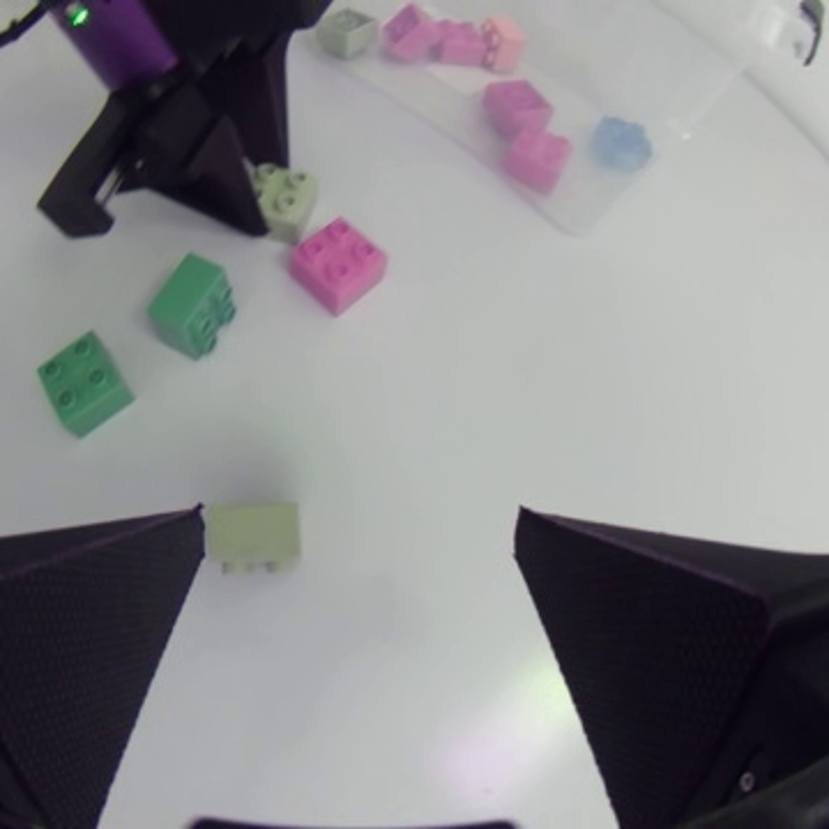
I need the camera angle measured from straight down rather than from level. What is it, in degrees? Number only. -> 21
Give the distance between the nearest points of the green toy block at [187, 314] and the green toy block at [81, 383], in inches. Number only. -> 0.9
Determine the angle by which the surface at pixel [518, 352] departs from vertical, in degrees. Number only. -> 90
